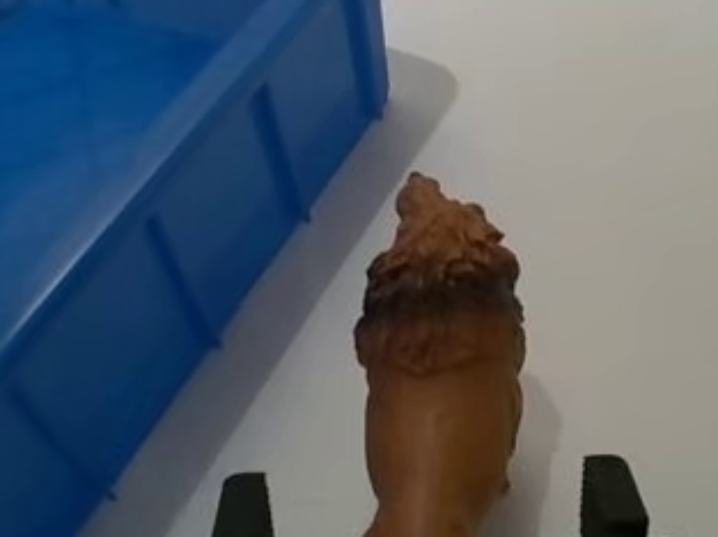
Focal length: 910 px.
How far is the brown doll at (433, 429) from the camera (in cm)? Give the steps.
Actual size ≈ 2.9 cm
Opposite edges: (365, 429), (517, 429)
Size in the image = 517 - 365 = 152 px
Distance from the camera = focal length * actual size / size in the image = 910 * 2.9 / 152 = 17.4 cm
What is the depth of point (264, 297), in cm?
25.3
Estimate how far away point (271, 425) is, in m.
0.229
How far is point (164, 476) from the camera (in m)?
0.222
